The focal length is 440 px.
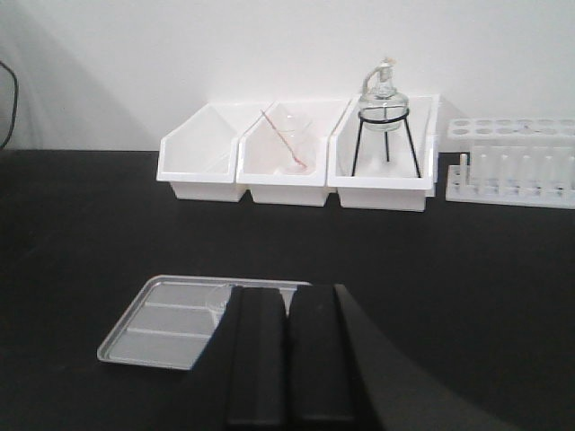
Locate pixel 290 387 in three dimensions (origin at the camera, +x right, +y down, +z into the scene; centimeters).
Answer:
(0.1, 3.4, 8.1)

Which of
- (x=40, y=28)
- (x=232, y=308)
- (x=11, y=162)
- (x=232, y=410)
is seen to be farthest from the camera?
(x=11, y=162)

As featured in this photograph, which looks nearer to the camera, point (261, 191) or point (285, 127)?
point (261, 191)

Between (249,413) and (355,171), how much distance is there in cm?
69.3

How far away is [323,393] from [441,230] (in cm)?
59.1

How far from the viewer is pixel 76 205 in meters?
0.88

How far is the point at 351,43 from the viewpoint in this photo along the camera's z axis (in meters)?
0.79

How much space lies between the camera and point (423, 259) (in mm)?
585

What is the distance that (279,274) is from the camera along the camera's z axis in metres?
0.60

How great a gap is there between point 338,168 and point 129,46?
54.7 cm

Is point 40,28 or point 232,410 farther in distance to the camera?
point 40,28

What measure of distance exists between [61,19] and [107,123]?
238 millimetres

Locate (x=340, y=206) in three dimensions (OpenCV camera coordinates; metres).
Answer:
(0.088, 0.007, 0.726)

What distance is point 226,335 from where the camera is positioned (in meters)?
0.10

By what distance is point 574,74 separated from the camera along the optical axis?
2.303 ft

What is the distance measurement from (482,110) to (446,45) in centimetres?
13.1

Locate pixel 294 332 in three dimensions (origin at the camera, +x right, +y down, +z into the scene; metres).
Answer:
(0.001, 0.029, 0.098)

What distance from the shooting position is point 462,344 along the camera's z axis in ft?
1.52

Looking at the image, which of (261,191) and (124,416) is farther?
(261,191)

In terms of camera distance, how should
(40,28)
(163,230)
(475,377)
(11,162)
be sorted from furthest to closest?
(11,162), (40,28), (163,230), (475,377)

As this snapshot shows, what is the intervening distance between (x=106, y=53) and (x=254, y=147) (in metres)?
0.45

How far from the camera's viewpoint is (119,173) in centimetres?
98.1

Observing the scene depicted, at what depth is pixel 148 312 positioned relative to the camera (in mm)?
568
